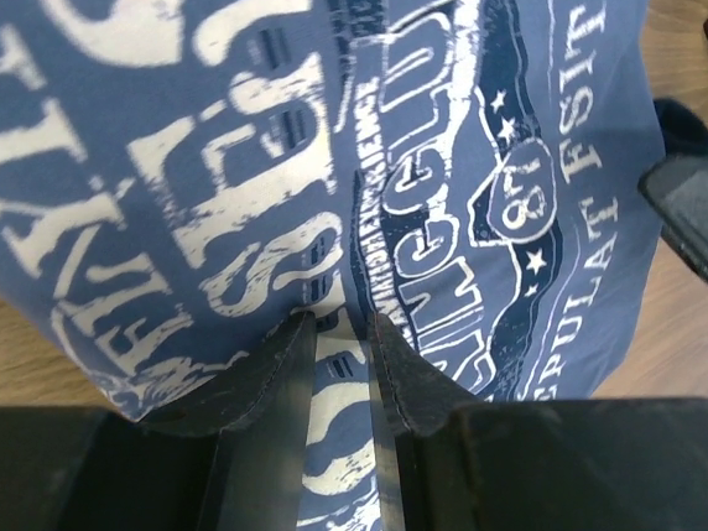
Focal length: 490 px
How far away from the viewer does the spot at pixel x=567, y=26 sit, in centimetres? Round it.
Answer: I'd estimate 15 centimetres.
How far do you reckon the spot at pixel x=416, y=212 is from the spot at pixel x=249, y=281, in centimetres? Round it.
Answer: 5 centimetres
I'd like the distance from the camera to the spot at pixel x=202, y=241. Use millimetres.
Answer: Roughly 114 millimetres.
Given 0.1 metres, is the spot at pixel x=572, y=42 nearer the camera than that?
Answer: No.
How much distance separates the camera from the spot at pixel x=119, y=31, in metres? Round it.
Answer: 0.09 metres from the camera.
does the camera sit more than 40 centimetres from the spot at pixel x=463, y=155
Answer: No.
